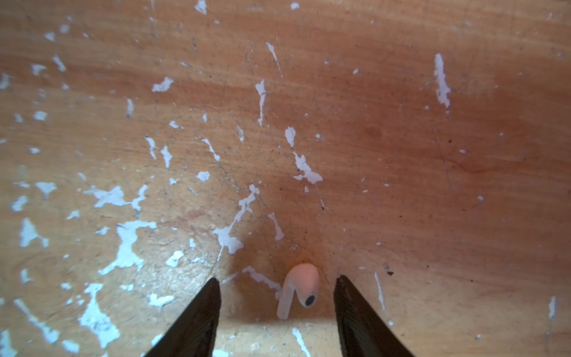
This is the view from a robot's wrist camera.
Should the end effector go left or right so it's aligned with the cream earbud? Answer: right
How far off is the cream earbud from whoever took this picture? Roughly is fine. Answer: about 4 inches
